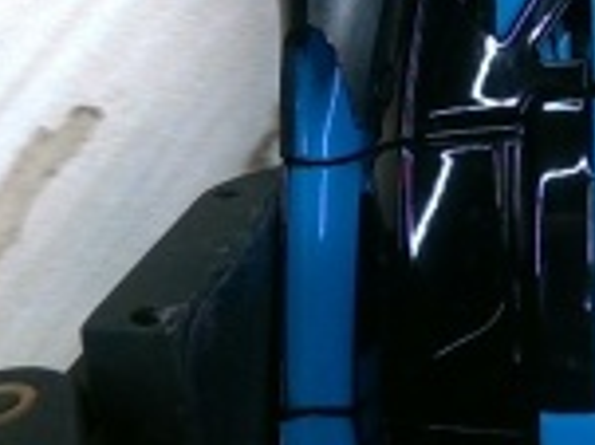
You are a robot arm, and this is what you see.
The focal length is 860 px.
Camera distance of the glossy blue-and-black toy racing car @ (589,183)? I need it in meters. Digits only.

0.069

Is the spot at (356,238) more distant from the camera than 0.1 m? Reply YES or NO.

NO

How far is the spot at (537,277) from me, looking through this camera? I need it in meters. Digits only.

0.070

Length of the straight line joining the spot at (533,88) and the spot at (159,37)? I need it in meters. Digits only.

0.062

